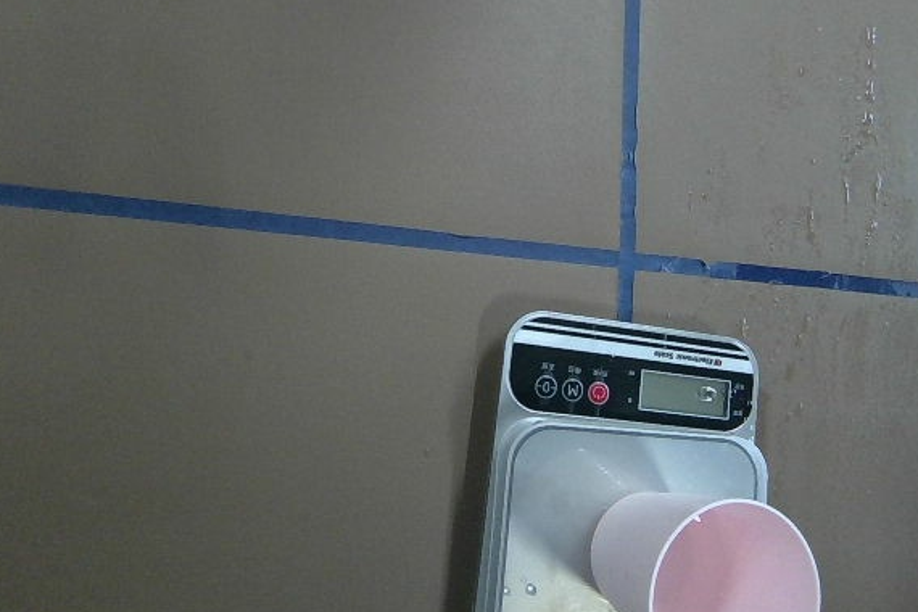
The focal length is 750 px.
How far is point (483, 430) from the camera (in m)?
0.392
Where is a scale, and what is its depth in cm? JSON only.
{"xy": [612, 409], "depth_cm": 39.5}
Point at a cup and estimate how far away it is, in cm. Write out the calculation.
Location: (691, 570)
Edge pixels: (591, 568), (815, 568)
Size in pixels = 815 - 591 = 224 px
Actual size ≈ 9.9 cm
Depth = focal length × actual size / size in pixels = 750 × 9.9 / 224 = 33.1 cm
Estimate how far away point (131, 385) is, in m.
0.348
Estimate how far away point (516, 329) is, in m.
0.386
